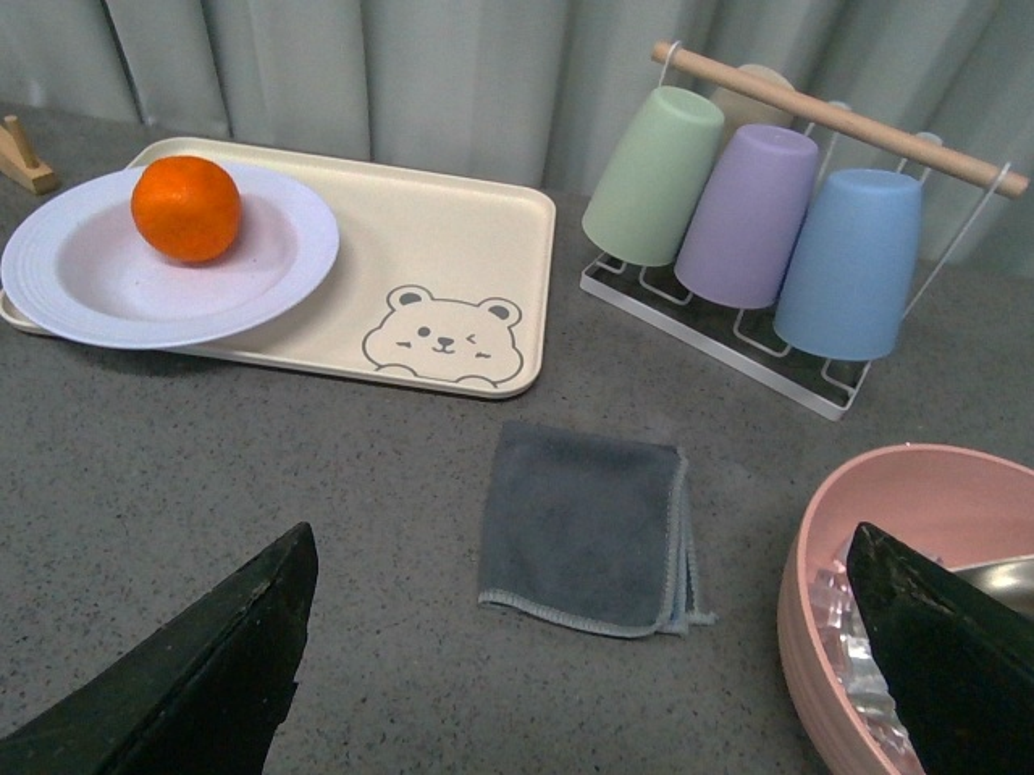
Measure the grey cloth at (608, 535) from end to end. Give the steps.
Real span ≈ 12.5 cm
Opposite edges: (483, 515), (692, 550)
Span in pixels = sqrt((692 - 483)^2 + (550 - 515)^2) = 212 px
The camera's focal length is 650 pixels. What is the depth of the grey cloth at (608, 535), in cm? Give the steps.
Distance from the camera = focal length * real span / span in pixels = 650 * 12.5 / 212 = 38.3 cm
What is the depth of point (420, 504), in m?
0.38
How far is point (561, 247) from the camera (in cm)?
59.5
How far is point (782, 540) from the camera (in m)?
0.40
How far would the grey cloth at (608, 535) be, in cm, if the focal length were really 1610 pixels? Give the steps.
Distance from the camera = focal length * real span / span in pixels = 1610 * 12.5 / 212 = 94.9 cm
